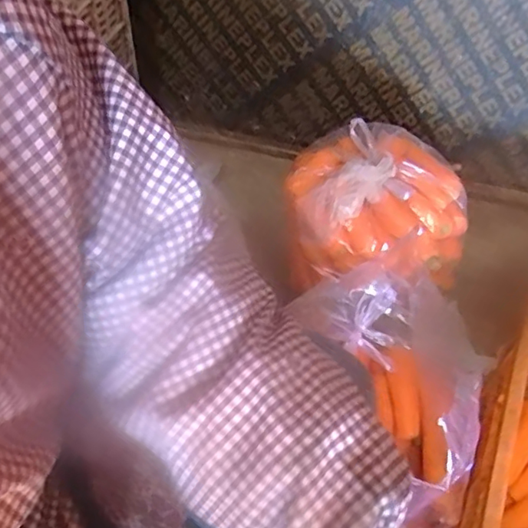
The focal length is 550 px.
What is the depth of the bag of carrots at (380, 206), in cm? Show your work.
Endpoints: (287, 202), (466, 202)
True span ≈ 24.7 cm
Span in the image = 466 - 287 = 179 px
Depth = focal length · true span / span in the image = 550 · 24.7 / 179 = 75.9 cm
